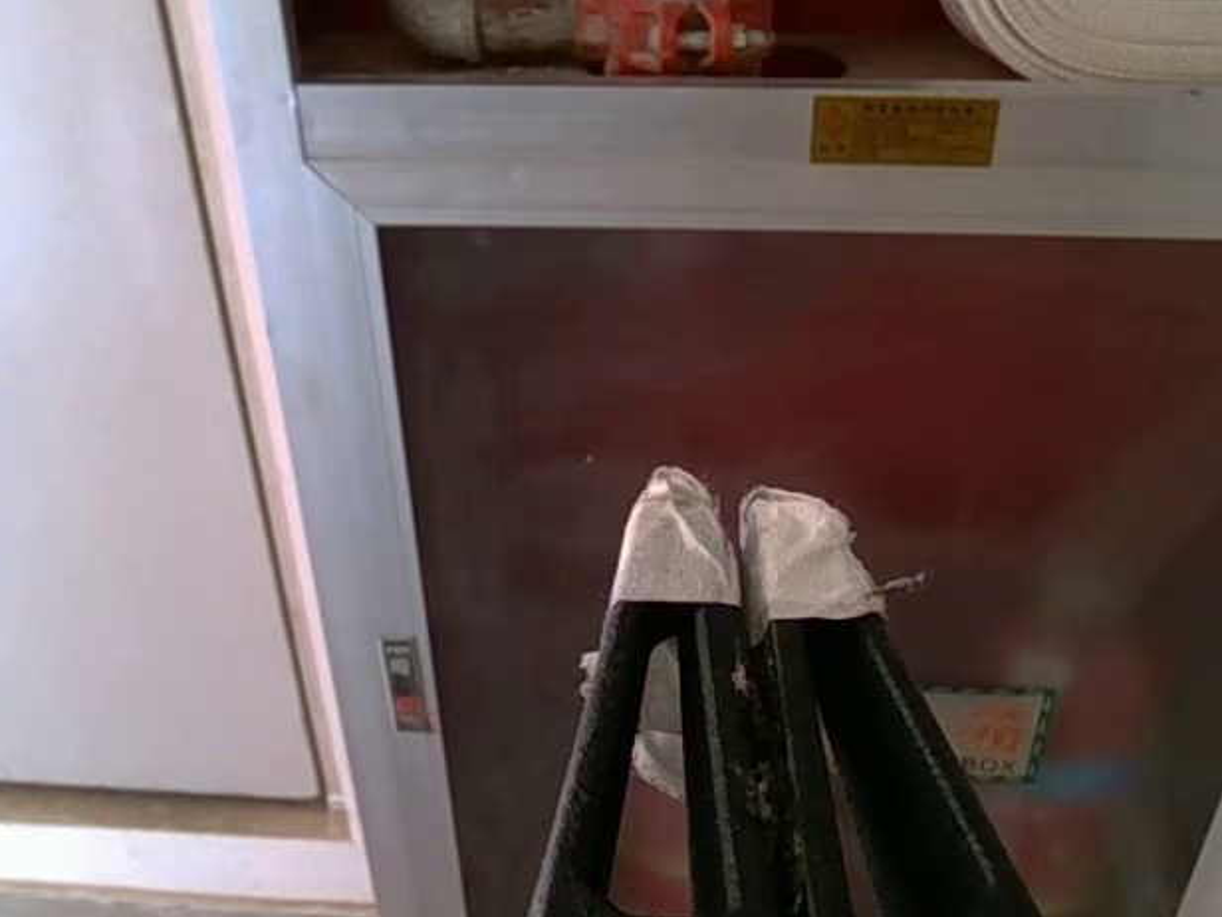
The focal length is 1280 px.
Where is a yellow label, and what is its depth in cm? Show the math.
Location: (905, 130)
Opposite edges: (812, 129), (994, 132)
Size in the image = √((994 - 812)² + (132 - 129)²) = 182 px
Physical size ≈ 9.2 cm
Depth = focal length · physical size / size in the image = 1280 · 9.2 / 182 = 64.7 cm
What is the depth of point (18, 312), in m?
1.00
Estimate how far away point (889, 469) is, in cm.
76.1
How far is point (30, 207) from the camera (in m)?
0.95
